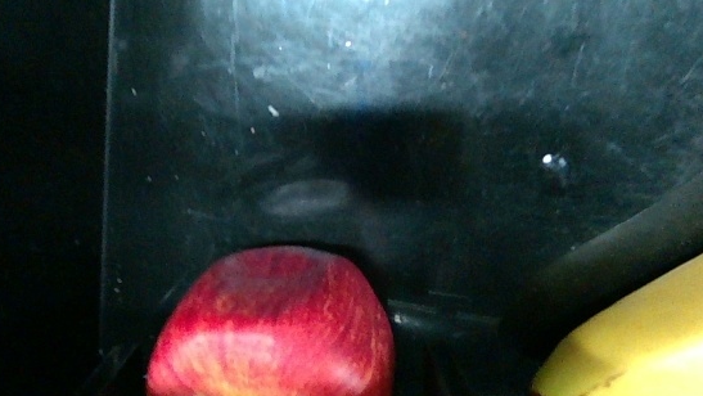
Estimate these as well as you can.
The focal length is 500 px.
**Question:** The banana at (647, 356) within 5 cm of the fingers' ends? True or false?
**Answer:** false

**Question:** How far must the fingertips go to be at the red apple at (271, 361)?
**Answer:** about 2.0 in

